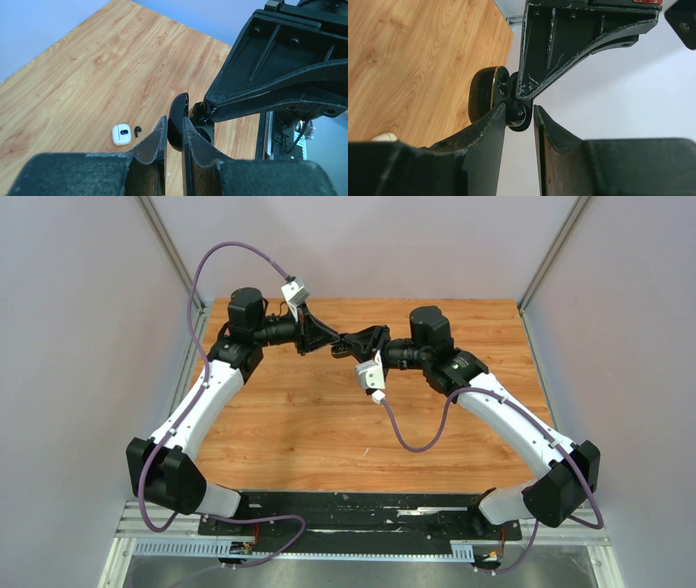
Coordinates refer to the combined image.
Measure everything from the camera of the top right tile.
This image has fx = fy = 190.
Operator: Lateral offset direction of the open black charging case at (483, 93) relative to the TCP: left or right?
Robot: Confirmed: left.
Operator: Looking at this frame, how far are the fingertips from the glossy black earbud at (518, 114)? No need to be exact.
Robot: The gap is 1 cm.
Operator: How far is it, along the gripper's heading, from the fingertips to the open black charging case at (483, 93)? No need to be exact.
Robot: It's 1 cm.
